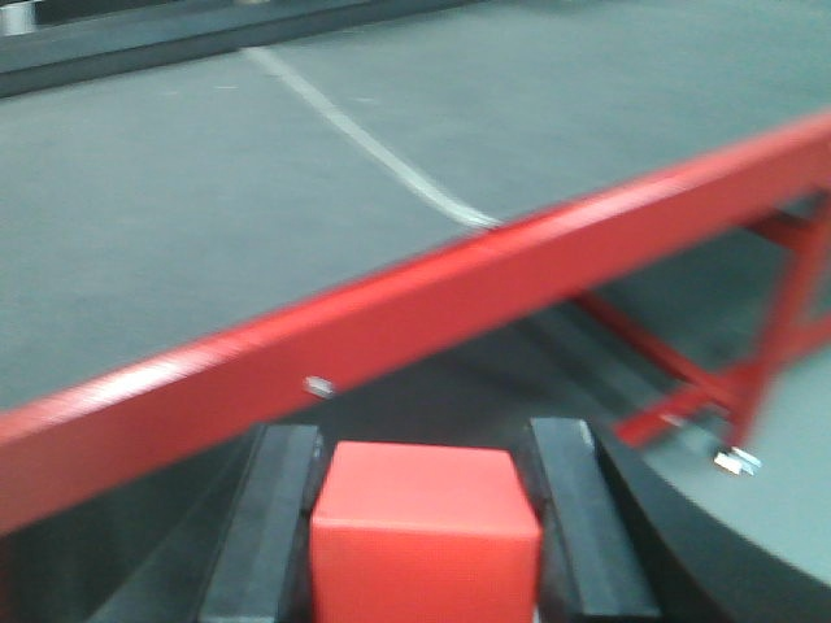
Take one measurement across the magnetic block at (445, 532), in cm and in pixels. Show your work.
Physical size ~ 3.3 cm
Edge pixels: (309, 532), (542, 532)
Size in the image = 542 - 309 = 233 px
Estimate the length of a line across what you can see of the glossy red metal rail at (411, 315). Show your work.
Physical size ~ 9.7 cm
Edge pixels: (392, 268), (428, 354)
Size in the image = sqrt((428 - 392)**2 + (354 - 268)**2) = 93 px
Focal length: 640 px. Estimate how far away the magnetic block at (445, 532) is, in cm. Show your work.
Depth = focal length * physical size / size in the image = 640 * 3.3 / 233 = 9.1 cm
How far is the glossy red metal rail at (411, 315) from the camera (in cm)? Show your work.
Depth = focal length * physical size / size in the image = 640 * 9.7 / 93 = 66.8 cm
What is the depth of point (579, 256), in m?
0.703
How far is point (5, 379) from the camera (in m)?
0.531
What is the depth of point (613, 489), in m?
0.093
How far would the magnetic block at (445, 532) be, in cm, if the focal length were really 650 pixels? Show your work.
Depth = focal length * physical size / size in the image = 650 * 3.3 / 233 = 9.2 cm
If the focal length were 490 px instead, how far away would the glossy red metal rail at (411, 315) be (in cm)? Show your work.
Depth = focal length * physical size / size in the image = 490 * 9.7 / 93 = 51.1 cm
